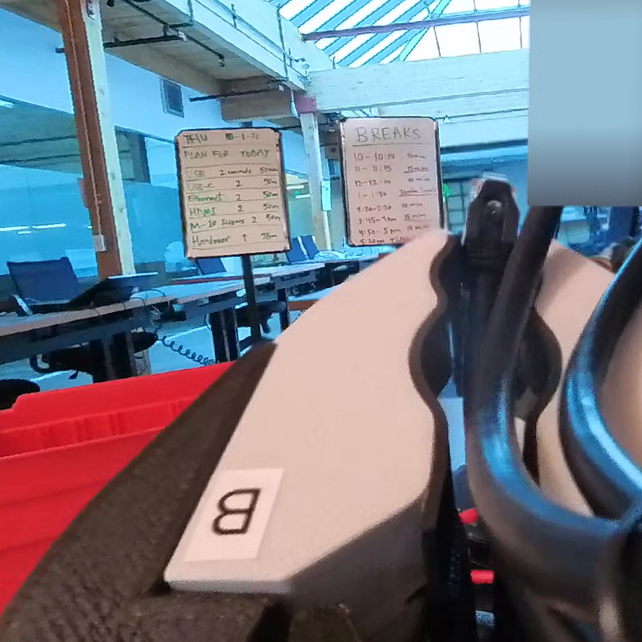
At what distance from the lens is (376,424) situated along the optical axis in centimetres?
8.2

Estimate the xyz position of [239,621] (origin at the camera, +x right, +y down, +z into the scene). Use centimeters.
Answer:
(-0.6, 2.8, 6.6)

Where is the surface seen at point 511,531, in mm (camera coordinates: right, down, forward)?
(22, 24, 69)

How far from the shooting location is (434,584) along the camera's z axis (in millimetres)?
76

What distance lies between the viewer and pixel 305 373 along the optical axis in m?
0.093

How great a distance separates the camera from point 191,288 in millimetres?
4115

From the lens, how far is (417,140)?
1583 millimetres

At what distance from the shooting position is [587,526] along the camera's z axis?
60 millimetres

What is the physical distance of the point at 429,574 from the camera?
0.076 m

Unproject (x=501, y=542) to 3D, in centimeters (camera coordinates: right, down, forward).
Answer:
(2.2, 2.6, 7.1)

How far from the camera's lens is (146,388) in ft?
1.963

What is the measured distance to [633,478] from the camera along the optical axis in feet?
0.213
